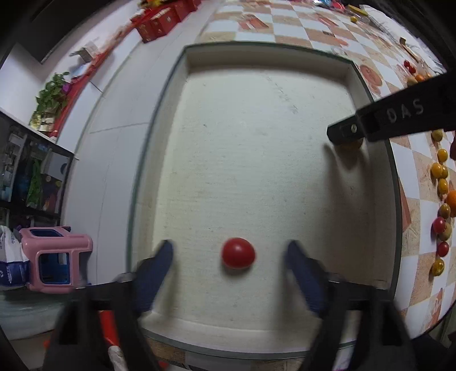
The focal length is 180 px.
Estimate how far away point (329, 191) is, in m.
0.133
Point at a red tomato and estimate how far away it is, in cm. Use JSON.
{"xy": [238, 253], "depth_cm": 11.3}
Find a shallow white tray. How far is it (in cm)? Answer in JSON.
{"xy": [271, 57], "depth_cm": 16.3}
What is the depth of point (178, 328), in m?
0.110
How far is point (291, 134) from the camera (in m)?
0.147
